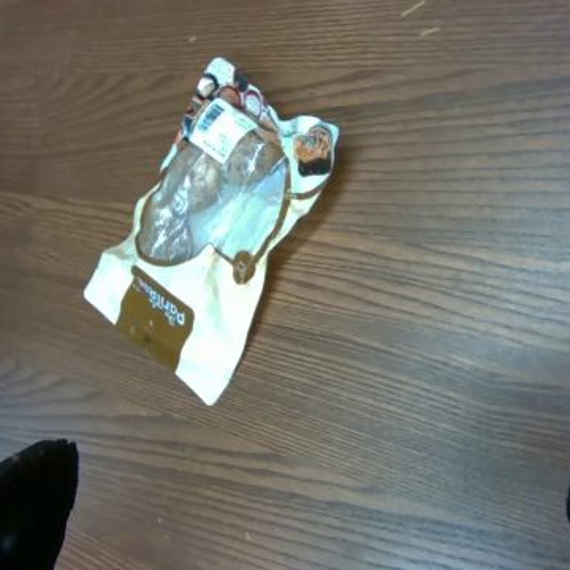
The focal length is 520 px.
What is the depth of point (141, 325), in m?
0.423
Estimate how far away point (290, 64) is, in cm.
39.8
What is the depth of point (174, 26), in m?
0.452
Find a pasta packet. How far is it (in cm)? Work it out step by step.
Location: (176, 282)
Edges: (147, 350), (277, 118)
Apparent size = √((277 - 147)² + (350 - 118)²) = 266 px
Physical size ≈ 21.2 cm
Distance from the camera = focal length × physical size / apparent size = 520 × 21.2 / 266 = 41.4 cm
